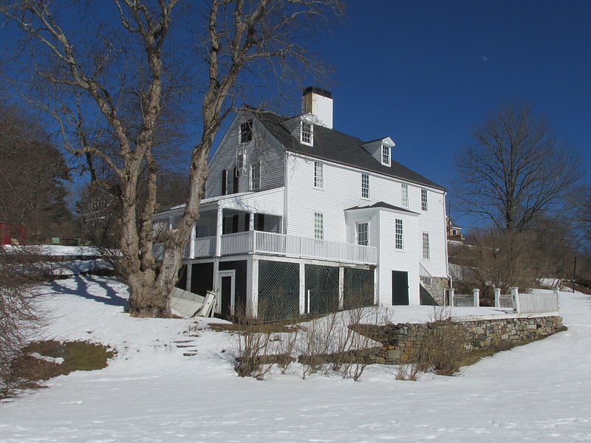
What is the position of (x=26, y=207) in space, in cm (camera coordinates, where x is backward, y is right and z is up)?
(-3108, -1438, 73)

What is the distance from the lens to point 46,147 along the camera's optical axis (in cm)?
3562

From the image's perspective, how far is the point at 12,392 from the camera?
38.8 ft

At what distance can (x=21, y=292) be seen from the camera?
481 inches

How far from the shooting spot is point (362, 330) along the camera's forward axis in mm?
15992

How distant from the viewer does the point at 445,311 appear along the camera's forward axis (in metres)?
19.9

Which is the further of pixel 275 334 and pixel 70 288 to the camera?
pixel 70 288

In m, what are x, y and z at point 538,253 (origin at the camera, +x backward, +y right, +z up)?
(-35.88, 14.96, -1.98)

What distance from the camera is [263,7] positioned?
19844 millimetres

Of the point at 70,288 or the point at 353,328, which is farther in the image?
the point at 70,288

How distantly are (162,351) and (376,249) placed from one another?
498 inches

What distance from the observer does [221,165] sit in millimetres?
30359

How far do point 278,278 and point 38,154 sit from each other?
21.0 meters

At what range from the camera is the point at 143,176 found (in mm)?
34875

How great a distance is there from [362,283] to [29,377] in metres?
15.2

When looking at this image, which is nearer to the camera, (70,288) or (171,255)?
(171,255)

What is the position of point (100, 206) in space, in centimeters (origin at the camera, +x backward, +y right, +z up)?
(-3078, -1030, 80)

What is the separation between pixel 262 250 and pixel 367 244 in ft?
22.0

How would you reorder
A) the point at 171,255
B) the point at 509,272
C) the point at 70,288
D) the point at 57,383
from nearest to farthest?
the point at 57,383, the point at 171,255, the point at 70,288, the point at 509,272

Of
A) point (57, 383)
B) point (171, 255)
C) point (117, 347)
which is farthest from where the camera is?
point (171, 255)

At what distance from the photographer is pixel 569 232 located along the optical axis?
49.8 m

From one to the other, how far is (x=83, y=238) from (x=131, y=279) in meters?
16.8

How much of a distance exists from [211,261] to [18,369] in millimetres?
11477
